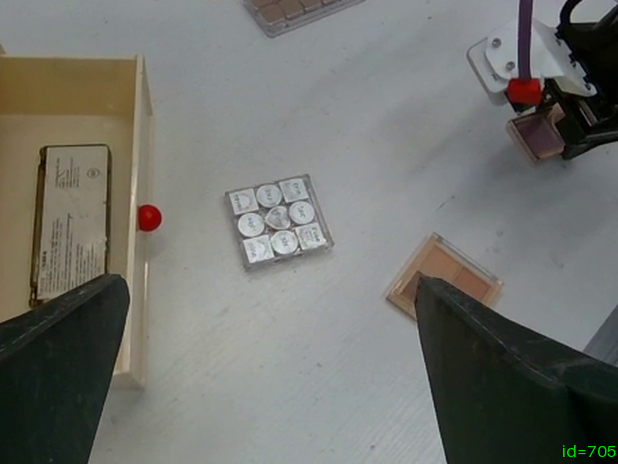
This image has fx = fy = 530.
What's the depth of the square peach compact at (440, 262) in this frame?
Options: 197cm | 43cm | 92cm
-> 43cm
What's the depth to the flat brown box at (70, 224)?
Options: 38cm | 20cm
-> 38cm
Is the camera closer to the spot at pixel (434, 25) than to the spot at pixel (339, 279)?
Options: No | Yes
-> No
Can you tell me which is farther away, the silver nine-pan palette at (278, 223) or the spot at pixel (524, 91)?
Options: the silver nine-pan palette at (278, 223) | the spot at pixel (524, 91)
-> the silver nine-pan palette at (278, 223)
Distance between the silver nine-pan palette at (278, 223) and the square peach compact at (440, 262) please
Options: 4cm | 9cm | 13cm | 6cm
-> 13cm
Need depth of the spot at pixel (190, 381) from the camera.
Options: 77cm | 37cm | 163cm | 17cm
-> 37cm
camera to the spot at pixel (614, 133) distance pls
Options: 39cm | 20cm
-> 39cm
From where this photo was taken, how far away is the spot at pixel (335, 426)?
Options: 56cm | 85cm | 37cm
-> 37cm
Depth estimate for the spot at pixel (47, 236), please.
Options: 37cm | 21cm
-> 37cm
